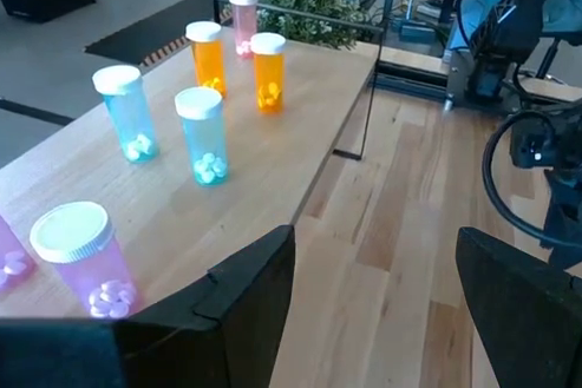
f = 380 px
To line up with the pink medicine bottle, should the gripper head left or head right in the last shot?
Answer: Left.
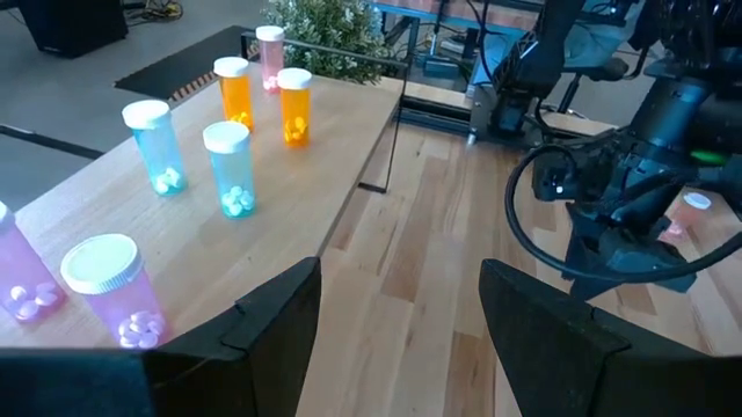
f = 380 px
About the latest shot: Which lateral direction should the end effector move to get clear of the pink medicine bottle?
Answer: Right.
